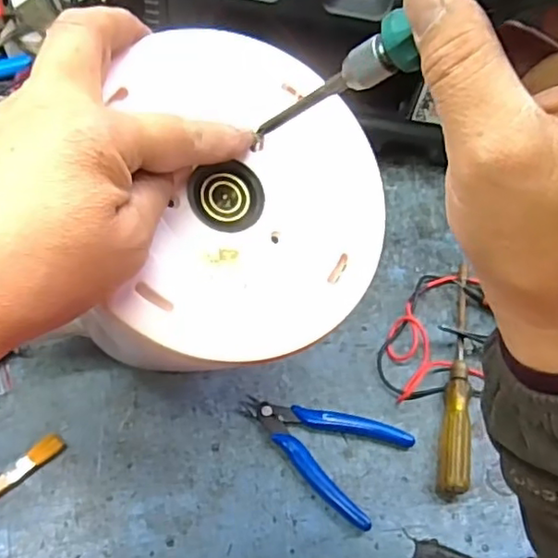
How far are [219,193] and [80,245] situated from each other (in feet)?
0.323

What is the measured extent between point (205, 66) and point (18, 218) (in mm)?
138

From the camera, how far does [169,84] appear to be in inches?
11.87

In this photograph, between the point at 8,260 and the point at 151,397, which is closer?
the point at 8,260

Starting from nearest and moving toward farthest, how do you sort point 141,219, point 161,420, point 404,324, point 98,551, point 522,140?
point 522,140
point 141,219
point 98,551
point 161,420
point 404,324

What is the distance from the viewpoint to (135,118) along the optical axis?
0.792 ft

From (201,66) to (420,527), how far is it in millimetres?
329

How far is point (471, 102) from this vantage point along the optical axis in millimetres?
200

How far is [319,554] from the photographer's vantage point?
1.338ft

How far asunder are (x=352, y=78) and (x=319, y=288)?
9.5 centimetres

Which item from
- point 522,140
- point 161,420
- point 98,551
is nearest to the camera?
point 522,140

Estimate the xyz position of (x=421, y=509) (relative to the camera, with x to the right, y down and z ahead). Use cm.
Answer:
(10.1, 16.4, 43.4)

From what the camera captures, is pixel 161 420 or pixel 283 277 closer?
pixel 283 277

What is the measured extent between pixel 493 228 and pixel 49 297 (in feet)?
0.503

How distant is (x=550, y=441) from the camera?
252 mm

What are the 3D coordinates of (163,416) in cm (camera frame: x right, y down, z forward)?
(-8.7, 10.4, 46.7)

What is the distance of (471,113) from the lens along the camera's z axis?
20.0 centimetres

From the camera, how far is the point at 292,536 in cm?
41.4

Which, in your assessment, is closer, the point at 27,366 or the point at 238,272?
the point at 238,272

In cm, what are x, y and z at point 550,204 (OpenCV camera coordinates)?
(8.5, -2.3, 19.6)

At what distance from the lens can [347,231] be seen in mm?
314

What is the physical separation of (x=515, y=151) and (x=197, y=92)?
167 mm

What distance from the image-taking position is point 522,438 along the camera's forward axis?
26.1 centimetres
